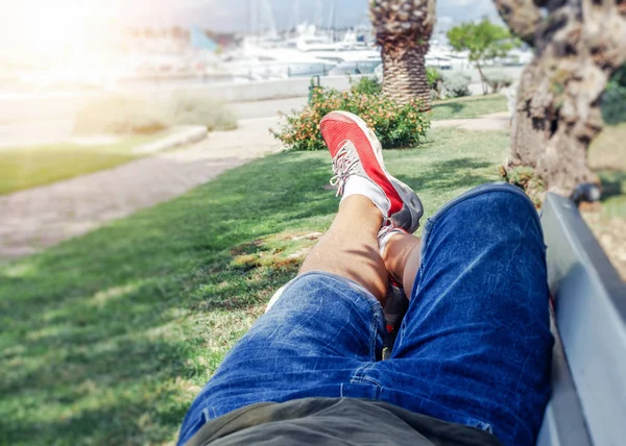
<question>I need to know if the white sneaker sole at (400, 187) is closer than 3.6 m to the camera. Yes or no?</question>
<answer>yes</answer>
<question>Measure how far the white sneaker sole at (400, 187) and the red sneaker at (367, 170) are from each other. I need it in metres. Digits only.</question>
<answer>0.07</answer>
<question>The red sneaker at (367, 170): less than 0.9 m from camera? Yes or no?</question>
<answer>no</answer>
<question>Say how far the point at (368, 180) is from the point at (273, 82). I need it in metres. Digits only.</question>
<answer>0.29</answer>
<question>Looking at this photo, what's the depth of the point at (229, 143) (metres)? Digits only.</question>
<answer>1.64</answer>
